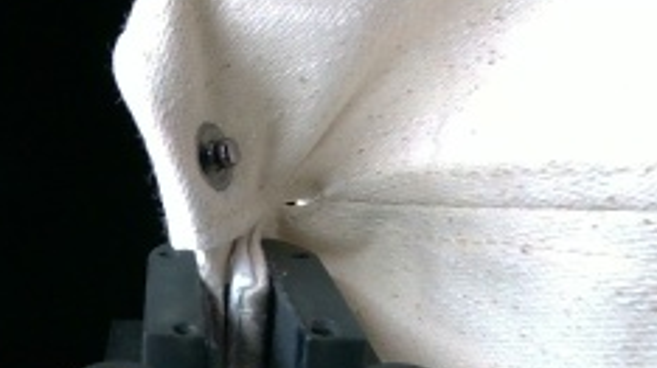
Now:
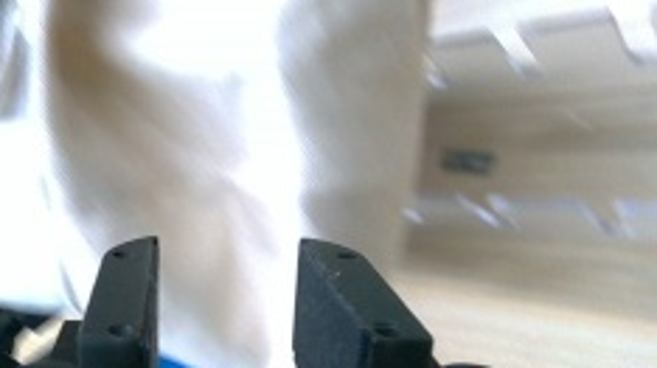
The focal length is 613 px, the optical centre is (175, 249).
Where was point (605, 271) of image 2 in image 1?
out of view
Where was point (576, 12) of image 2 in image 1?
out of view
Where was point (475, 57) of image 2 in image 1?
out of view
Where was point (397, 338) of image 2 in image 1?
on the gripper
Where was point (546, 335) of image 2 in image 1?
out of view
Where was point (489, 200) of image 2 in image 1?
out of view
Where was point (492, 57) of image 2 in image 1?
out of view
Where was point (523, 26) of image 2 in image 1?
out of view
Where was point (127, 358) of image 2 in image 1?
on the gripper
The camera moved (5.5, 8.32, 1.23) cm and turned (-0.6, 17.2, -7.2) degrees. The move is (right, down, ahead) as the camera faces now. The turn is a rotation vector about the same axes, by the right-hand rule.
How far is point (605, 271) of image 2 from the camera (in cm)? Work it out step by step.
In image 1: out of view, so can't triangulate
Estimated depth ≈ 24.7 cm
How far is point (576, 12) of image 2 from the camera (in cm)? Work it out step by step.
In image 1: out of view, so can't triangulate
Estimated depth ≈ 26.9 cm
